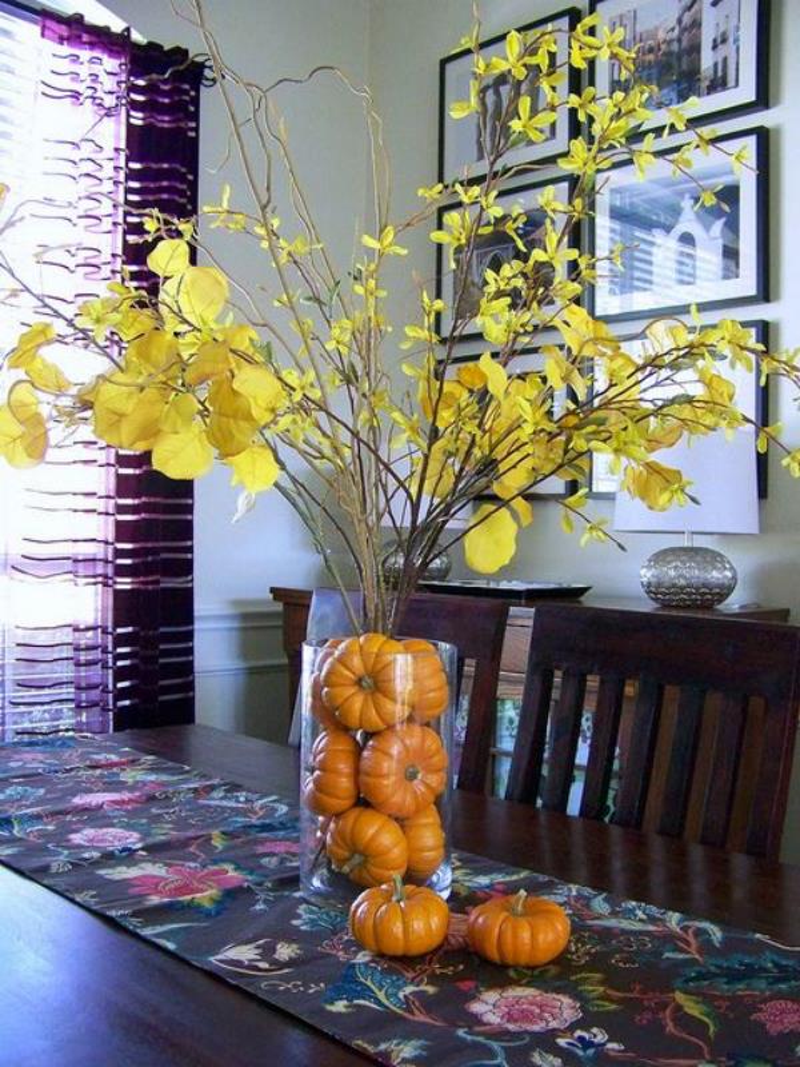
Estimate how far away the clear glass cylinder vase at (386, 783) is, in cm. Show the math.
Opposite edges: (350, 636), (348, 902)
Real size ≈ 22.5 cm
Size in pixels = √((350 - 348)² + (902 - 636)²) = 266 px
Focal length ≈ 1160 px
Depth = focal length · real size / size in pixels = 1160 · 22.5 / 266 = 98.1 cm
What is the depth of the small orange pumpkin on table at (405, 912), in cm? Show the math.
Opposite edges: (348, 916), (450, 916)
Real size ≈ 8.0 cm
Size in pixels = 450 - 348 = 102 px
Depth = focal length · real size / size in pixels = 1160 · 8.0 / 102 = 91.0 cm
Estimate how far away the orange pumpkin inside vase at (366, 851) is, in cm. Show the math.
Opposite edges: (325, 846), (407, 846)
Real size ≈ 7.0 cm
Size in pixels = 407 - 325 = 82 px
Depth = focal length · real size / size in pixels = 1160 · 7.0 / 82 = 99.0 cm
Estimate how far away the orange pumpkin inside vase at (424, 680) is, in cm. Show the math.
Opposite edges: (417, 638), (429, 722)
Real size ≈ 7.2 cm
Size in pixels = √((429 - 417)² + (722 - 638)²) = 85 px
Depth = focal length · real size / size in pixels = 1160 · 7.2 / 85 = 98.3 cm
